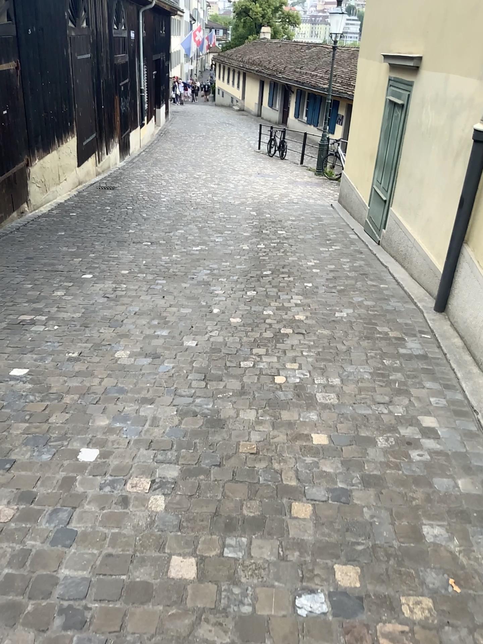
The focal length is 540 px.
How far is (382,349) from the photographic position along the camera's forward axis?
3602 mm

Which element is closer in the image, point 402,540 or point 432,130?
point 402,540

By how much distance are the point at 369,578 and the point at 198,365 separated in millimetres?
1780

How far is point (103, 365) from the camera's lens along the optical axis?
3.24 meters

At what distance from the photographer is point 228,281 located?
498cm

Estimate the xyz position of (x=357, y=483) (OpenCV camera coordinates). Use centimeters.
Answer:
(49, 70, 223)

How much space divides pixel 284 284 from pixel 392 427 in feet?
8.16

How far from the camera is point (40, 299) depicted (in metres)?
4.43

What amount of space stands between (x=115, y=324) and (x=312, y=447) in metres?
1.96

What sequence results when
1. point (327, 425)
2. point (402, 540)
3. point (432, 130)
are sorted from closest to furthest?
1. point (402, 540)
2. point (327, 425)
3. point (432, 130)

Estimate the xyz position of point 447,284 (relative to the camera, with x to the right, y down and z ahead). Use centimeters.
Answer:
(164, -24, 423)

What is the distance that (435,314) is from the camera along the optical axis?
13.9 feet

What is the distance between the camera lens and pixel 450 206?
174 inches

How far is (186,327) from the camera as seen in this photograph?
3.88m

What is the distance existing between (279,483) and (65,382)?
143 centimetres

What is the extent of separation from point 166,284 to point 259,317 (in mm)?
1138

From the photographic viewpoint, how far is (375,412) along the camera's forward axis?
2789mm

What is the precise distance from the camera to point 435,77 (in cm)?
484

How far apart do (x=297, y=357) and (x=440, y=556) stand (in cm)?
172

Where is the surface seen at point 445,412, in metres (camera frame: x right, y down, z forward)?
(1.07, 0.51, 2.80)

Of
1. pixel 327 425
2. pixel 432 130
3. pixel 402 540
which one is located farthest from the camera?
pixel 432 130
